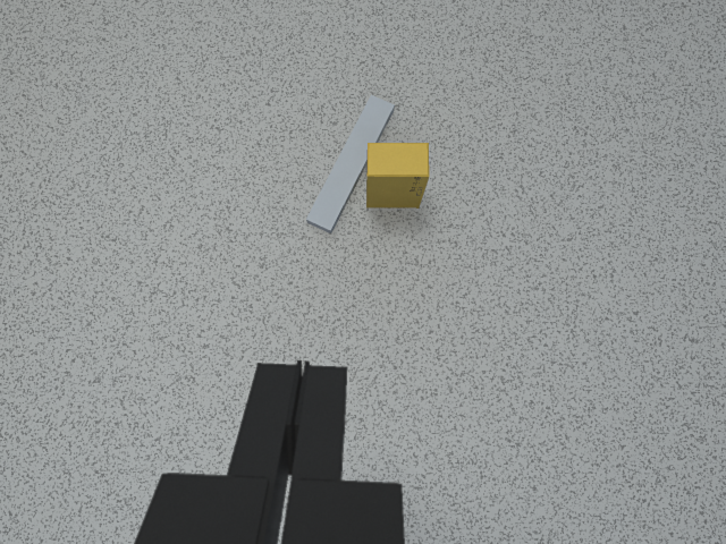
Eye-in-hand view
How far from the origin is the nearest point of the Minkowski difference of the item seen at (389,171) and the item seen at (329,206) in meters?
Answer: 0.004 meters.
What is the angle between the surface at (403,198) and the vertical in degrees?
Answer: 0°.
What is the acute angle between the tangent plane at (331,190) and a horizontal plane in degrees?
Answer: 0°.
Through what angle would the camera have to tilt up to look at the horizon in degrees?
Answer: 78°.
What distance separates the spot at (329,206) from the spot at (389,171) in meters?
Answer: 0.054 meters.
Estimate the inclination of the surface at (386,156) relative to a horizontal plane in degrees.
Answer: 0°.
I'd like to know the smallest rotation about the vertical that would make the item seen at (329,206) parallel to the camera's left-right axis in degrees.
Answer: 64°.
